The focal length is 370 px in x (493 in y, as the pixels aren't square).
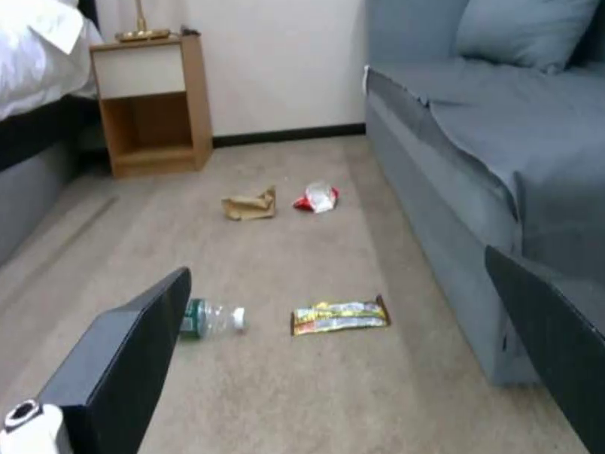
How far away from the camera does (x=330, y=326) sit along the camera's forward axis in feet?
2.553

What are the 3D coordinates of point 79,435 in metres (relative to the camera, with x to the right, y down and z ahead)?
(-0.040, 0.028, 0.068)

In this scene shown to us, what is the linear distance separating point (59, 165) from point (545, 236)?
172.8 cm

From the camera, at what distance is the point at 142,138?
1931mm

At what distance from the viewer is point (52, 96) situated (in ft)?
4.398

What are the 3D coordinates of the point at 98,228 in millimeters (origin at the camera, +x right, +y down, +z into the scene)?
(-701, 4, 1285)

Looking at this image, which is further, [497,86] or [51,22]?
[51,22]

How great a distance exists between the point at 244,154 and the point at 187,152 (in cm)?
27.8

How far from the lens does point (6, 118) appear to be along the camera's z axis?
1.176 metres

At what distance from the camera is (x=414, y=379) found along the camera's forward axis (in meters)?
0.647

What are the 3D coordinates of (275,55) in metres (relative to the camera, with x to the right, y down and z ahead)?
(-0.134, -0.648, 1.871)

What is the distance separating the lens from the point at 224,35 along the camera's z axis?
184.5cm

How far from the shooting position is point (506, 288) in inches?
4.57

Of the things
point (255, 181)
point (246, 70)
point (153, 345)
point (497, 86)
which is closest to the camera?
point (153, 345)

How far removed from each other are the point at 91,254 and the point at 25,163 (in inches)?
16.08

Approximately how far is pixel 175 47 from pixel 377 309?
48.08 inches

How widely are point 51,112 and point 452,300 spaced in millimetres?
1466

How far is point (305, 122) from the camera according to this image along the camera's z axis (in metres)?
1.969

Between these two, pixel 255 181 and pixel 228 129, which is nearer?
pixel 255 181

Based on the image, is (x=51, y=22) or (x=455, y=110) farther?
(x=51, y=22)

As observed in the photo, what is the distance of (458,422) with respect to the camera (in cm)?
57.2

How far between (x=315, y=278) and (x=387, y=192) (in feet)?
1.720

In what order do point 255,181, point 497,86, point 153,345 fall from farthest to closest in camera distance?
1. point 255,181
2. point 497,86
3. point 153,345
